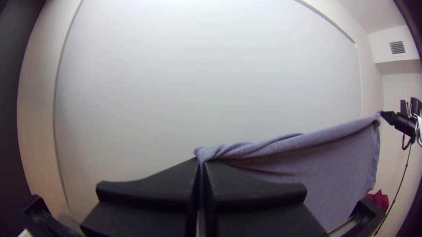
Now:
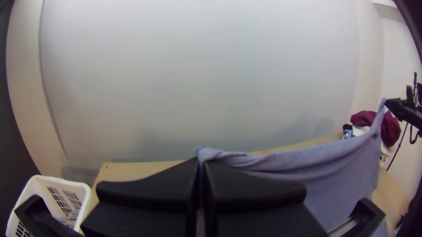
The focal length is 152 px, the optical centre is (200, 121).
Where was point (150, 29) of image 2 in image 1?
[176, 132]
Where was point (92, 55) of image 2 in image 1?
[115, 139]
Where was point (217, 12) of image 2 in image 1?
[241, 123]
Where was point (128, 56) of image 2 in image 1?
[151, 153]
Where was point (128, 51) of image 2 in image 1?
[152, 148]
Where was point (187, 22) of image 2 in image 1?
[212, 131]
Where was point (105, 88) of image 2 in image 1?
[125, 174]
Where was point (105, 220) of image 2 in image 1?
on the gripper
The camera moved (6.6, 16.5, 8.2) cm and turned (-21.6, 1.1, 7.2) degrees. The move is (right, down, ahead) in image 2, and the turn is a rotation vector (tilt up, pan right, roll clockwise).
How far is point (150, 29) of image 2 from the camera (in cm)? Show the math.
Same point in image 1: (176, 132)
Lens distortion: too large to triangulate
Estimated depth ≈ 42.2 cm
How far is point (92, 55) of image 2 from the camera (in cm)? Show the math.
Same point in image 1: (115, 139)
Lens distortion: too large to triangulate
Estimated depth ≈ 42.0 cm
